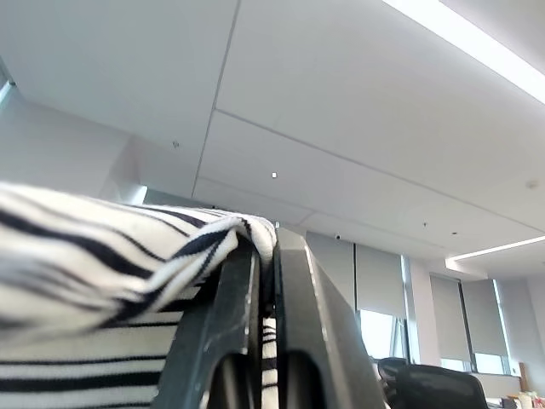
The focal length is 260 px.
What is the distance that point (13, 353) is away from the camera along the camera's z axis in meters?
0.08

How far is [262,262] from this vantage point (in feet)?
0.24

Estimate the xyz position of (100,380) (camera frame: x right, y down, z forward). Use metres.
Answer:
(-0.052, 0.049, 0.079)

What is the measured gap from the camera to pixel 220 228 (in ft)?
0.24

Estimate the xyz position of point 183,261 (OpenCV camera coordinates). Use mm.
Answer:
(-24, 11, 70)

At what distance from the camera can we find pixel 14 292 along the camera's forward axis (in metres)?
0.08

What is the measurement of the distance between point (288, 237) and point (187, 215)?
3.3 cm

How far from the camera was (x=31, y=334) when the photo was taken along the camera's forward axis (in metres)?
0.08

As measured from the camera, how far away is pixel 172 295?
71 millimetres

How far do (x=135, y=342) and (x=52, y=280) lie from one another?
0.03 meters

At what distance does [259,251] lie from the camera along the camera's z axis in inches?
2.90

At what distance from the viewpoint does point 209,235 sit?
72mm

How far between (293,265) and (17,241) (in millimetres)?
87

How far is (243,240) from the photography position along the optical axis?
0.08 m

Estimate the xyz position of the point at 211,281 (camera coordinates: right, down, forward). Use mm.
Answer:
(-16, 16, 69)
